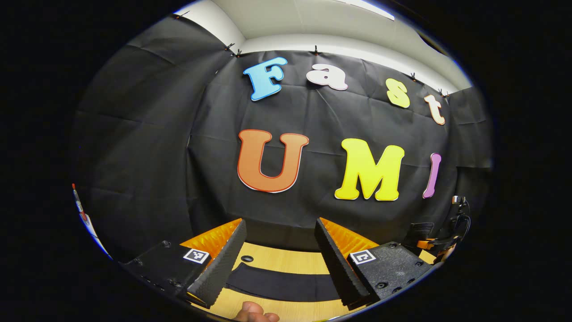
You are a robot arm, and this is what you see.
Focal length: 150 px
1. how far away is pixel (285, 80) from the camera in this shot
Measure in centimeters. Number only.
40.4
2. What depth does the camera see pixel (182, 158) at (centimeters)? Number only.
39.1
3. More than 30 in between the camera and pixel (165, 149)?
no
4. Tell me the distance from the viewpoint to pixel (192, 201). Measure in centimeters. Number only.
42.1
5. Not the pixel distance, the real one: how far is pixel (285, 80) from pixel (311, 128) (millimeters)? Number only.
219
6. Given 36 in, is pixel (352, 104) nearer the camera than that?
yes
